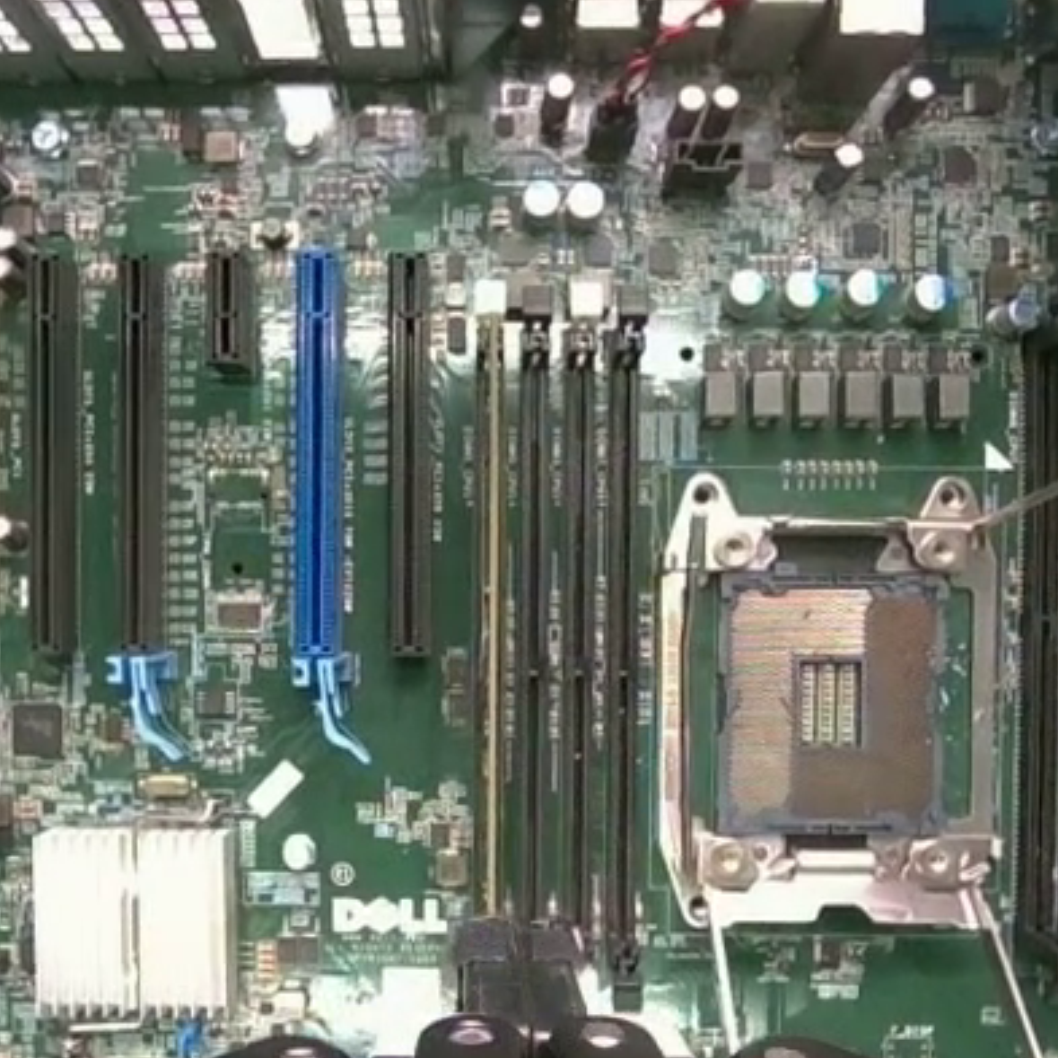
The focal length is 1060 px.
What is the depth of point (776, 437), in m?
0.242
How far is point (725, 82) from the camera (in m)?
0.241
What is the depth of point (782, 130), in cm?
24.1
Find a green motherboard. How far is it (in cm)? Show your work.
Position in the image: (203, 835)
Endpoints: (536, 76), (579, 937)
Size in the image = √((579 - 536)² + (937 - 76)²) = 862 px
Real size ≈ 19.8 cm
Depth = focal length × real size / size in the image = 1060 × 19.8 / 862 = 24.3 cm
